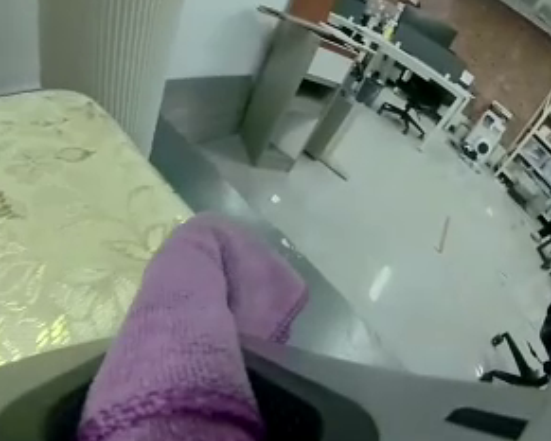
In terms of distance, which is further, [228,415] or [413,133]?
[413,133]

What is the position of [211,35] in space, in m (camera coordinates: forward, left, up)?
(1.028, 0.226, 0.771)

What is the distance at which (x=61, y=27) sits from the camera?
312mm

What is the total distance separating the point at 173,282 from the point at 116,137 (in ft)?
0.450

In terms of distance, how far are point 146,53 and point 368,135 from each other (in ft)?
8.159

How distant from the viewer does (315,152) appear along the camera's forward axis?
1.801m

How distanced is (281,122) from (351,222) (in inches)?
25.91

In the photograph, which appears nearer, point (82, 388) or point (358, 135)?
point (82, 388)

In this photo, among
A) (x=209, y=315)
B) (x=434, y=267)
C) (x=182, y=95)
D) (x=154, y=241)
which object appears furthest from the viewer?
(x=434, y=267)

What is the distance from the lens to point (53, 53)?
343mm

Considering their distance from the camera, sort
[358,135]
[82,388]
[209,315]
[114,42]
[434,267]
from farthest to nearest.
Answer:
[358,135] > [434,267] > [114,42] > [209,315] > [82,388]

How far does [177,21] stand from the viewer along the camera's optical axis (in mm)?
444

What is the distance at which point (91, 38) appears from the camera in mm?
337

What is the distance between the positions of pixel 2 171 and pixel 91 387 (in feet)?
0.450

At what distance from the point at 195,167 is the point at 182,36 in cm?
56.0

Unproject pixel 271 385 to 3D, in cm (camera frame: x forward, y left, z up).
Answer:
(7.8, -0.1, -4.7)

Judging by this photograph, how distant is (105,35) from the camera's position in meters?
0.343

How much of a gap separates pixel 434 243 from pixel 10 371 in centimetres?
217.8

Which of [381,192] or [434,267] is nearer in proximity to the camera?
[434,267]

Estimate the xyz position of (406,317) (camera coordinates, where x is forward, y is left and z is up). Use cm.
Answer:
(136.3, -62.8, -45.0)

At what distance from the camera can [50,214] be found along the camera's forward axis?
0.116 metres

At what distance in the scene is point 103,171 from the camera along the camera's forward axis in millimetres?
150

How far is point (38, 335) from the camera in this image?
0.279 ft
